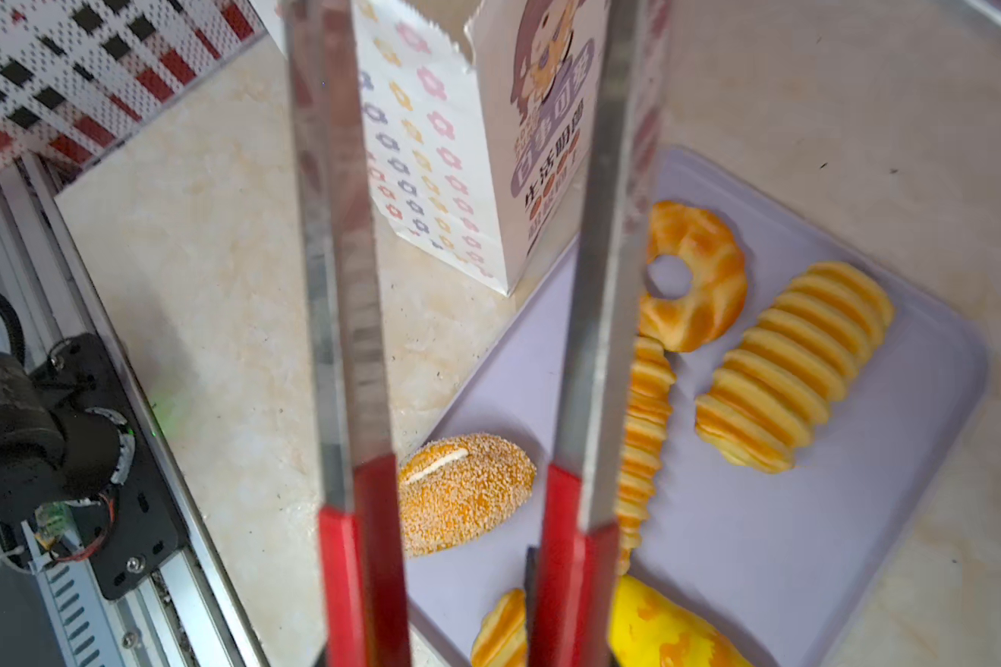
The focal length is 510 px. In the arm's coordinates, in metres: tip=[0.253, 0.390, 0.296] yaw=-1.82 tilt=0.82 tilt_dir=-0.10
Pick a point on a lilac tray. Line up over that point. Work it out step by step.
Lilac tray: at (829, 529)
Where the gripper would land: (456, 594)
Gap right in the image ~ 0.198 m
Gap up in the image ~ -0.003 m
Image right, in the arm's axes = (cos(yaw), sin(yaw)) = (cos(-1.82), sin(-1.82)) = (-0.247, -0.969)
Image up, in the arm's axes = (-sin(yaw), cos(yaw)) = (0.969, -0.247)
Move = gap right * image right + gap up * image up = 0.198 * (-0.247, -0.969) + (-0.003) * (0.969, -0.247) = (-0.052, -0.191) m
Goal = tip + move = (0.253, 0.390) + (-0.052, -0.191) = (0.201, 0.199) m
Distance to move = sqrt((-0.052)**2 + (-0.191)**2) = 0.198 m
Lined up to begin with (within 0.02 m)? 0.198 >= 0.02, so no
